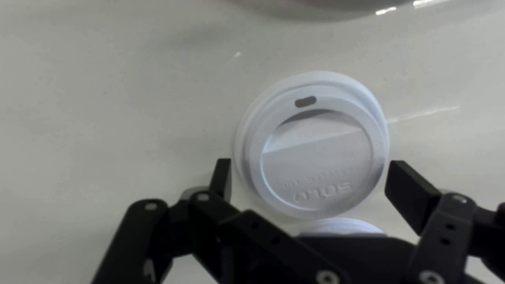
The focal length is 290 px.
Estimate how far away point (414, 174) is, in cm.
13.8
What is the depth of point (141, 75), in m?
0.162
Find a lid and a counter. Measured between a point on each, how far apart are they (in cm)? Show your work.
Lid: at (315, 150), depth: about 16.4 cm
Counter: at (98, 130), depth: about 17.3 cm
Difference across the image: about 12.8 cm
Depth difference = 17.3 - 16.4 = 0.9 cm
Straight-line distance = sqrt(difference across the image^2 + depth difference^2) = sqrt(12.8^2 + 0.9^2) = 12.8 cm
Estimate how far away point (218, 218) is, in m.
0.099
